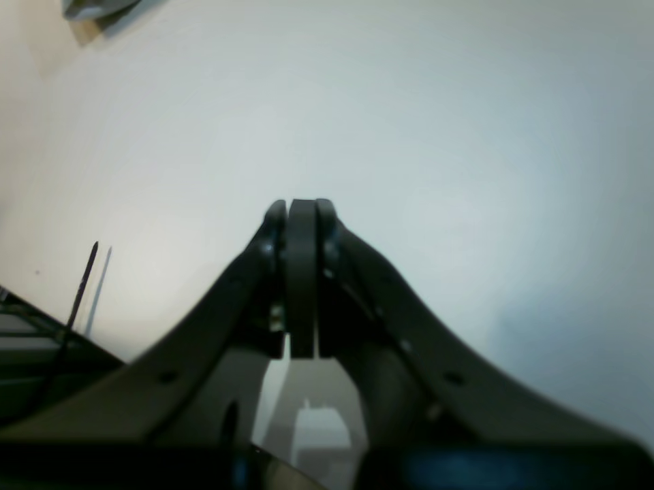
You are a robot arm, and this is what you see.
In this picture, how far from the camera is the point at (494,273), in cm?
Roughly 17.8 cm.
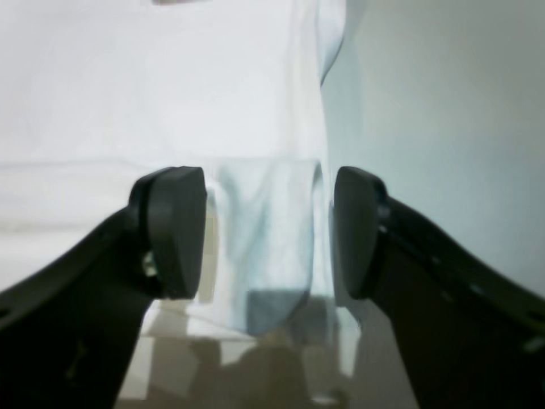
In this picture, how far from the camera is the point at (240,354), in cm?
Roughly 15.1 cm.
